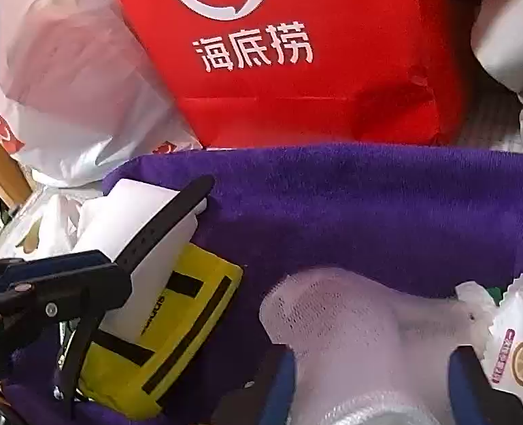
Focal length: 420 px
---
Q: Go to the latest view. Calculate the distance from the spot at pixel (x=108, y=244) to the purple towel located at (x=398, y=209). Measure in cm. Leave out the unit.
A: 15.9
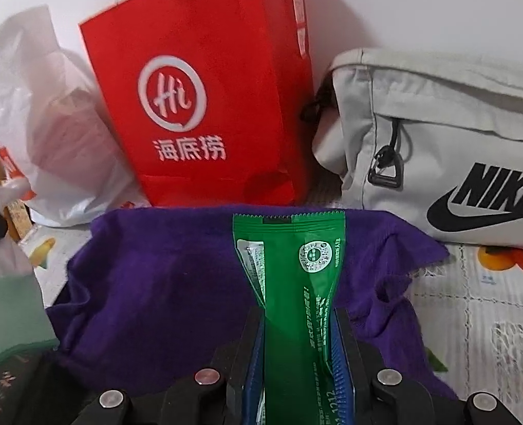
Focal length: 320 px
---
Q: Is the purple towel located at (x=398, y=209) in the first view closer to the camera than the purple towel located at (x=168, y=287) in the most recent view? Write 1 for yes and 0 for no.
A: 1
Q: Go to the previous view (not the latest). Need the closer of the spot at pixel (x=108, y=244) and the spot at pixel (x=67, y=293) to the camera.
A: spot at pixel (x=67, y=293)
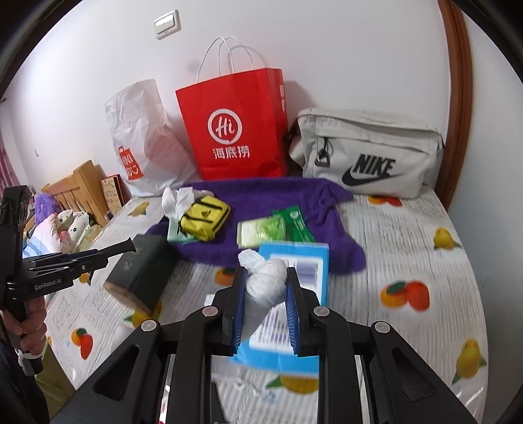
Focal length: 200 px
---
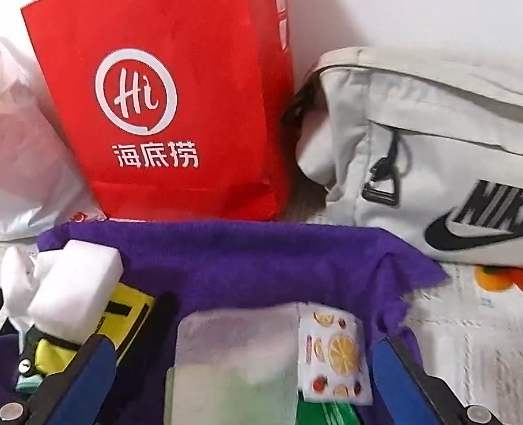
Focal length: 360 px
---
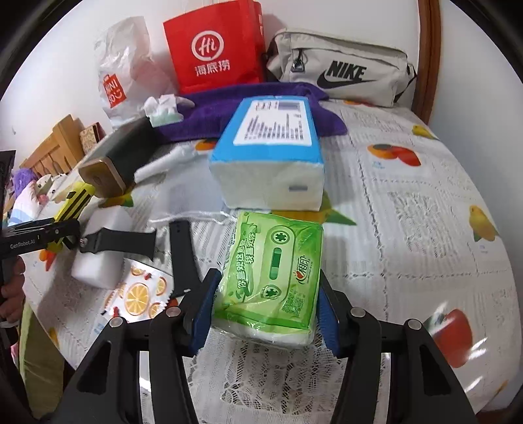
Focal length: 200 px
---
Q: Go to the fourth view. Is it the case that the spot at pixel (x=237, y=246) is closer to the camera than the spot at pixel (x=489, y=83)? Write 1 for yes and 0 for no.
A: 0
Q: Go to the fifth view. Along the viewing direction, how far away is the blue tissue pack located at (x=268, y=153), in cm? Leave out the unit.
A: 14.5
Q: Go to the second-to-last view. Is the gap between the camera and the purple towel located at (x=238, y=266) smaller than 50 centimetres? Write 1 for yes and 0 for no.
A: 1
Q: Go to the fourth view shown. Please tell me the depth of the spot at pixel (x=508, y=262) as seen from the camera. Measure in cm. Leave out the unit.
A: 27.5
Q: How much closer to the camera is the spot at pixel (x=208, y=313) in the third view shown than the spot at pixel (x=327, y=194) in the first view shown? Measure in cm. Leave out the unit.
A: 17.8
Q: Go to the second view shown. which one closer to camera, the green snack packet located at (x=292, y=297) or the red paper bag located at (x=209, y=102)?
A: green snack packet
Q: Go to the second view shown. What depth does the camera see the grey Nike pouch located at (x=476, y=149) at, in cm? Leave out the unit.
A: 21.9
